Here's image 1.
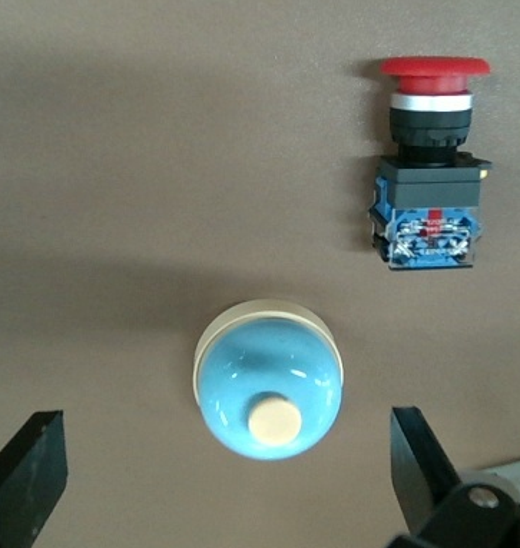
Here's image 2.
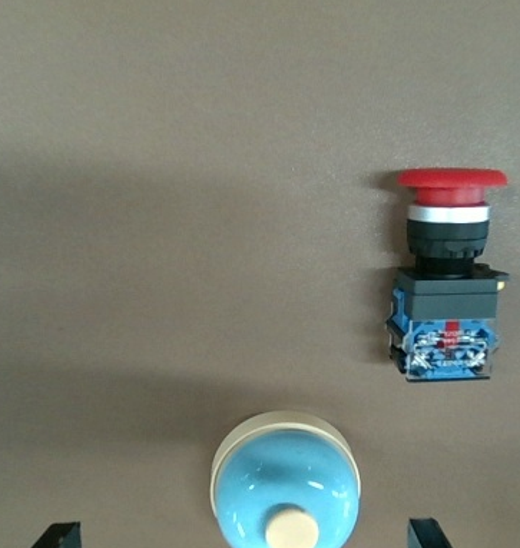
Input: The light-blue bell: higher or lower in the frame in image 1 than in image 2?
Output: higher
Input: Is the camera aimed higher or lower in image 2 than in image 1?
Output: higher
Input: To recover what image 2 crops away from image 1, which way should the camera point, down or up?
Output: down
